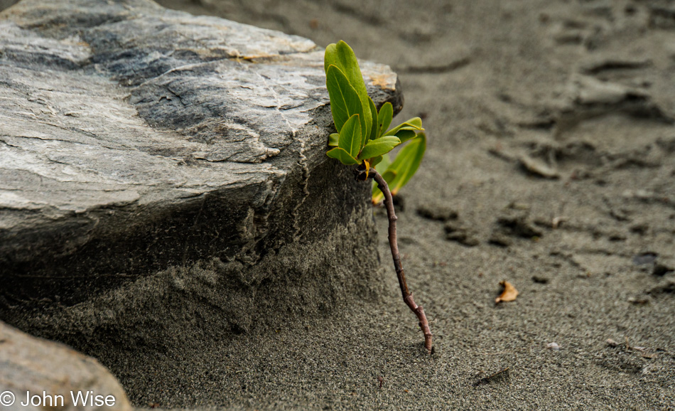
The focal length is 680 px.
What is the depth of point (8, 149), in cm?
34.2
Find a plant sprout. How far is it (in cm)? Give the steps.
Position in the image: (373, 147)
Edges: (339, 43), (430, 350)
Size in pixels = sqrt((430 - 339)^2 + (350 - 43)^2) = 320 px
True size ≈ 17.6 cm
Depth = focal length * true size / size in pixels = 680 * 17.6 / 320 = 37.4 cm
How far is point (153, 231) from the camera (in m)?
0.34
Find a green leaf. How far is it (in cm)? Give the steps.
Position in the image: (353, 79)
Edges: (338, 41), (367, 140)
Size in pixels = sqrt((367 - 338)^2 + (140 - 41)^2) = 103 px
True size ≈ 5.6 cm
Depth = focal length * true size / size in pixels = 680 * 5.6 / 103 = 37.0 cm
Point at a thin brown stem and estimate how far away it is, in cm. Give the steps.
Position in the image: (398, 259)
Edges: (374, 168), (429, 352)
Size in pixels = sqrt((429 - 374)^2 + (352 - 168)^2) = 192 px
True size ≈ 11.0 cm
Depth = focal length * true size / size in pixels = 680 * 11.0 / 192 = 39.0 cm
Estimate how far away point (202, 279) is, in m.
0.37
